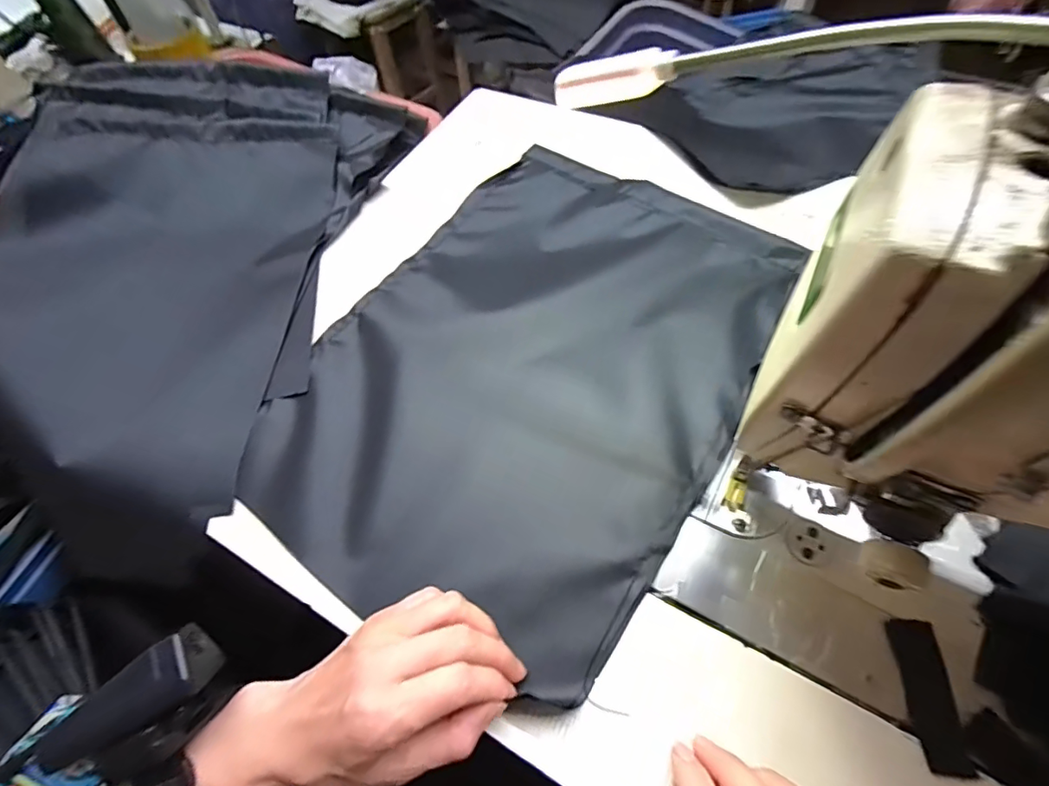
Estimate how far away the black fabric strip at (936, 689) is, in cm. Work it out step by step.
Edge pixels: (905, 619), (952, 777)
True size ≈ 8.8 cm
Size in pixels = √((952 − 905)² + (777 − 619)²) = 165 px
Focal length ≈ 490 px
Depth = focal length × true size / size in pixels = 490 × 8.8 / 165 = 26.1 cm
